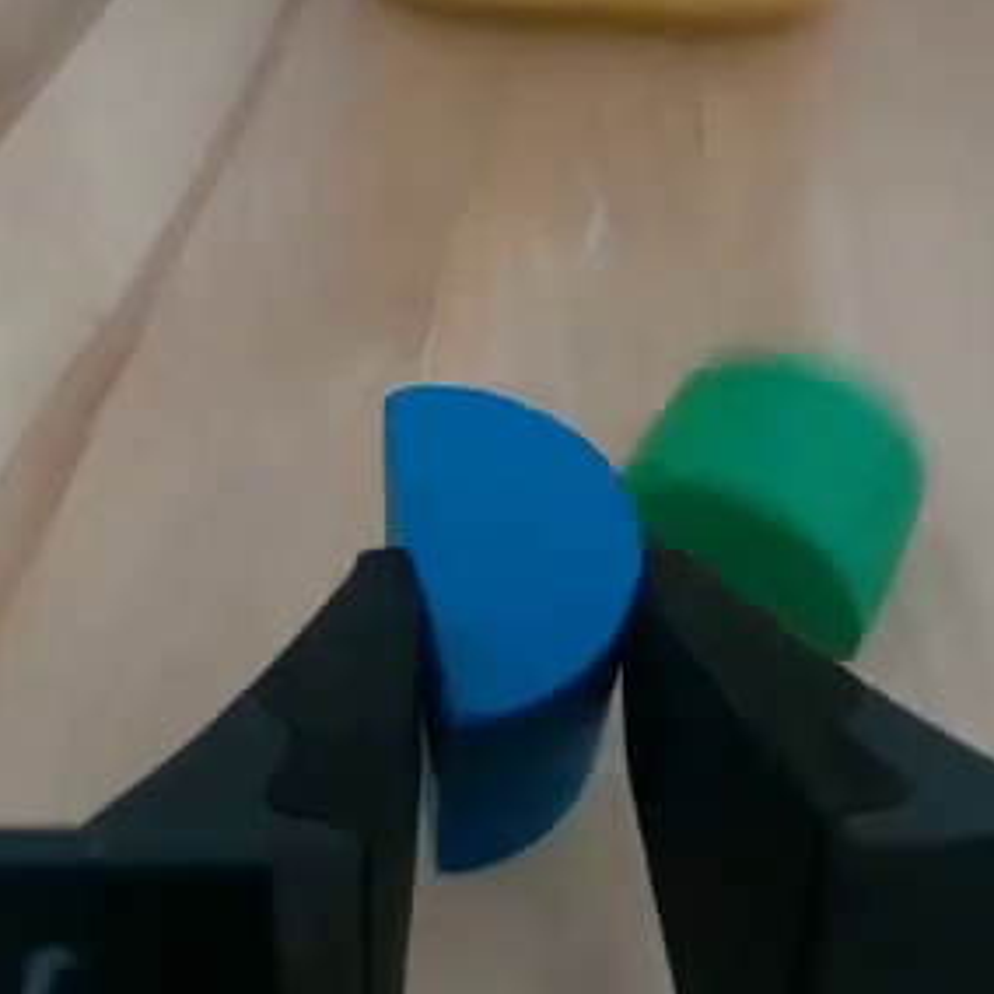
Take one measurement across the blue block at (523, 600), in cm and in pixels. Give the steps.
Actual span ≈ 4.2 cm
Edge pixels: (493, 392), (556, 822)
Span in the image = sqrt((556 - 493)^2 + (822 - 392)^2) = 435 px
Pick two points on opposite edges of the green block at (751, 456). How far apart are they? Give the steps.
Actual span ≈ 3.5 cm
Edge pixels: (670, 404), (902, 554)
Span in the image = sqrt((902 - 670)^2 + (554 - 404)^2) = 276 px
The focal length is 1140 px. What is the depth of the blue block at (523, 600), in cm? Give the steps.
Depth = focal length * actual span / span in the image = 1140 * 4.2 / 435 = 11.0 cm
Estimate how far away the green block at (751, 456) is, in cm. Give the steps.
Depth = focal length * actual span / span in the image = 1140 * 3.5 / 276 = 14.5 cm
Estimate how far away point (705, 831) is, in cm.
7.4
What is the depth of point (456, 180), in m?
0.22
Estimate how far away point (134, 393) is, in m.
0.18
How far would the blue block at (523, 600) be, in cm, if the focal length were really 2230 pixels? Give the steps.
Depth = focal length * actual span / span in the image = 2230 * 4.2 / 435 = 21.5 cm
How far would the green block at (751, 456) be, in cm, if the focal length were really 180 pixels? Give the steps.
Depth = focal length * actual span / span in the image = 180 * 3.5 / 276 = 2.3 cm
